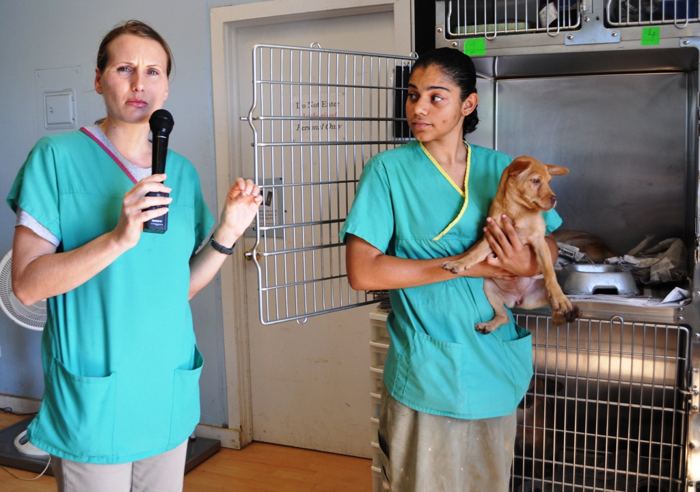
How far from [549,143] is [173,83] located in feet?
5.57

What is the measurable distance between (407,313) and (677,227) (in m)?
1.12

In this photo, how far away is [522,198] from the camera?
4.19 ft

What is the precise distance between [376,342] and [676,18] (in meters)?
1.12

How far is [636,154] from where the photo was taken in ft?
6.56

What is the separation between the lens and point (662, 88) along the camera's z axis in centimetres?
194

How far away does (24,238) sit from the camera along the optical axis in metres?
1.09

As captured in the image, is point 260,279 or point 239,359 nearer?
point 260,279

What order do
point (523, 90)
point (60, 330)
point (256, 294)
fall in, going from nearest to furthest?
1. point (60, 330)
2. point (523, 90)
3. point (256, 294)

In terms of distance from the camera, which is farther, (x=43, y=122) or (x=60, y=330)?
(x=43, y=122)

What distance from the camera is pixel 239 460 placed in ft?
9.35

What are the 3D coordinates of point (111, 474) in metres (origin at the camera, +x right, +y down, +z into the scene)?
(-0.43, 0.41, 1.12)

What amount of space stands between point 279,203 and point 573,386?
151 centimetres

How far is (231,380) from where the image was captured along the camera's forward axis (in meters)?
2.95

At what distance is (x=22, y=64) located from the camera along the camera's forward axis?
10.3 feet

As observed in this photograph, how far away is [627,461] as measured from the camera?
158cm

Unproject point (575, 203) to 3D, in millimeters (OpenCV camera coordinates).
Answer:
(752, -143, 2082)

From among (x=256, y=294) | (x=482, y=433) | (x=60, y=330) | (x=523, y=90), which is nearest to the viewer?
(x=60, y=330)

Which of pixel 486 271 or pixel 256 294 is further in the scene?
pixel 256 294

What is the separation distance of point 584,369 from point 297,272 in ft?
4.53

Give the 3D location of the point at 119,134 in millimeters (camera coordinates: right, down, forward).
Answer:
(-445, -216, 1203)

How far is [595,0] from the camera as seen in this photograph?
1.54 m

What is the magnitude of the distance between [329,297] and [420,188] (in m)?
1.37
